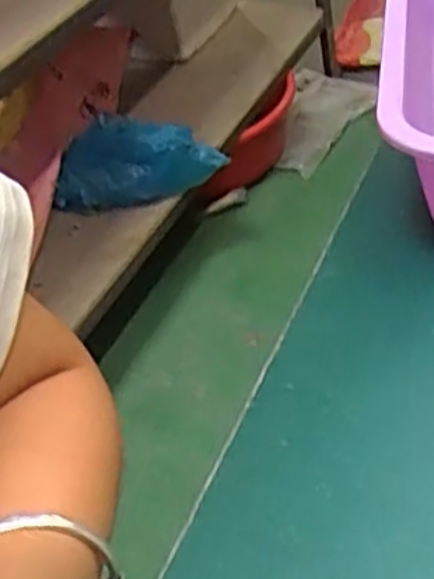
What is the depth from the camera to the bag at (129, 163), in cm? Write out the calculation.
Edge pixels: (61, 161), (228, 161)
Physical size parallel to the image plane: about 27.5 cm
Size in the image = 228 - 61 = 167 px
Focal length: about 800 px
Depth = focal length * physical size / size in the image = 800 * 27.5 / 167 = 131.7 cm
